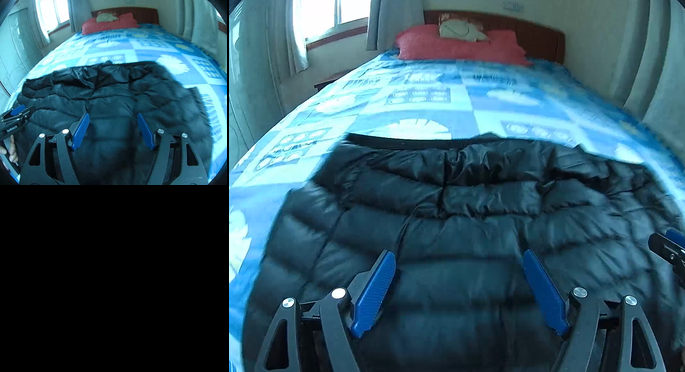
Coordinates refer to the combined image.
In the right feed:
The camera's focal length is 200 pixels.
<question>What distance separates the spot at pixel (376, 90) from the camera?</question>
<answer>49.9 cm, roughly.</answer>
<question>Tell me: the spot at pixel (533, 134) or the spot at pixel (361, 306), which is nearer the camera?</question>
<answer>The spot at pixel (361, 306) is nearer.</answer>
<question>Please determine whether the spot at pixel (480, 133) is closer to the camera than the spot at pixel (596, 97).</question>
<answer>yep</answer>
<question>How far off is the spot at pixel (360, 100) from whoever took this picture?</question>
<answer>Roughly 43.5 cm.</answer>
